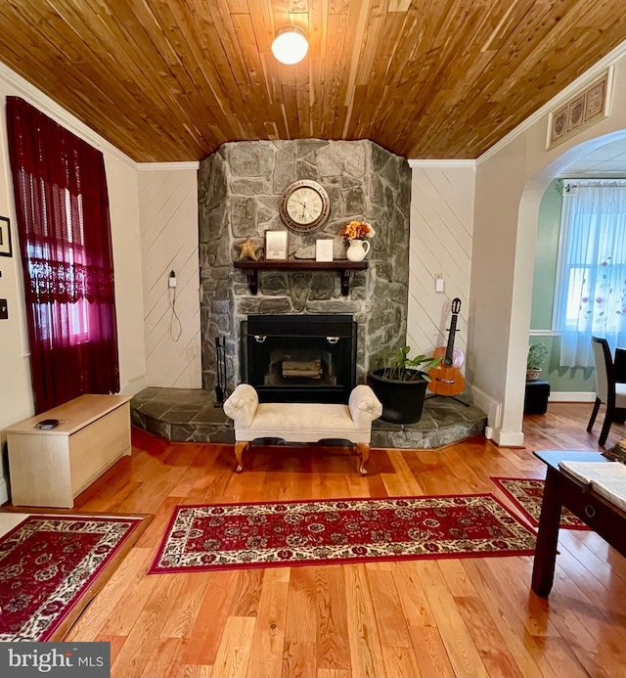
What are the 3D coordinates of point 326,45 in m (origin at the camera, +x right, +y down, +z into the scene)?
(0.07, -1.57, 1.95)

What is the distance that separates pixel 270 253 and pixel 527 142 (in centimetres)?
224

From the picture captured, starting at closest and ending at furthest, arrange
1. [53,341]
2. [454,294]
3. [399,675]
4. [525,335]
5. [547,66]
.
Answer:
[399,675] → [547,66] → [53,341] → [525,335] → [454,294]

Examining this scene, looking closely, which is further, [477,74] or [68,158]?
[68,158]

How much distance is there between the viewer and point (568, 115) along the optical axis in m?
2.34

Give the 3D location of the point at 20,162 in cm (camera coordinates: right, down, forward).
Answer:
(-184, -111, 229)

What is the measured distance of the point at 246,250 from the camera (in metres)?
3.28

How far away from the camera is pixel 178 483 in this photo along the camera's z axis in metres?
2.53

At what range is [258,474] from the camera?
8.73 feet

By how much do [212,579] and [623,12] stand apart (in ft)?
10.7

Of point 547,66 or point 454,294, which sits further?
point 454,294

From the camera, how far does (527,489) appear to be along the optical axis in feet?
8.14

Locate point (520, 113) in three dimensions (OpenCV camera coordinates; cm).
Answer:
(155, -168, 271)

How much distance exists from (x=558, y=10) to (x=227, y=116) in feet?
6.95

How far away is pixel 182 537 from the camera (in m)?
1.97

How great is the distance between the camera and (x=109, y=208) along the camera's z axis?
331 centimetres

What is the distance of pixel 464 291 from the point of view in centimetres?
388

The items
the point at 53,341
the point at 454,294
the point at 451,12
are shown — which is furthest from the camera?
the point at 454,294

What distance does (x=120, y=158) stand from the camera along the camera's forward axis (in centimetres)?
350

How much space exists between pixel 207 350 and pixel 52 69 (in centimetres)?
244

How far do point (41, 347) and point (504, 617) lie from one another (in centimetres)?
300

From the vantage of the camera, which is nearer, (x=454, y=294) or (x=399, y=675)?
(x=399, y=675)

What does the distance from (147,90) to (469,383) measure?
3763 mm
